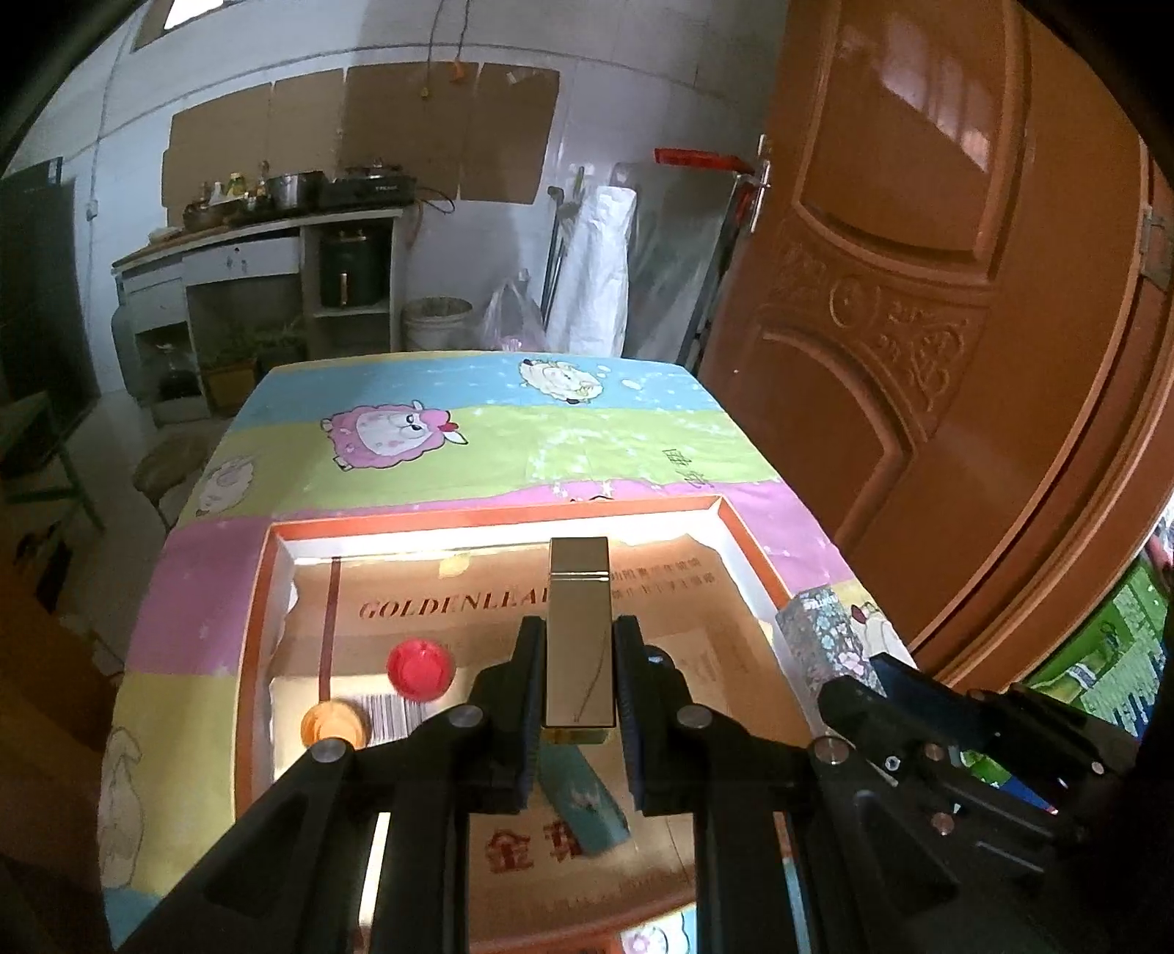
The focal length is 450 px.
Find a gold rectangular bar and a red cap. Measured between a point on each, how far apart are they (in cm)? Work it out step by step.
Gold rectangular bar: at (580, 624), depth ≈ 11.8 cm
Red cap: at (421, 669), depth ≈ 19.1 cm
Gap across the image ≈ 8.5 cm
Depth gap = 19.1 − 11.8 = 7.3 cm
Total distance = √(gap across the image² + depth gap²) = √(8.5² + 7.3²) = 11.2 cm
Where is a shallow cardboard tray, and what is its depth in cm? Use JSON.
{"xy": [257, 660], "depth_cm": 17.1}
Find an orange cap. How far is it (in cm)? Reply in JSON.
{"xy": [334, 726], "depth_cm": 16.2}
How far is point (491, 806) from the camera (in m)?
0.067
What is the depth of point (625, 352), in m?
1.580
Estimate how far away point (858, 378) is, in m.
0.585
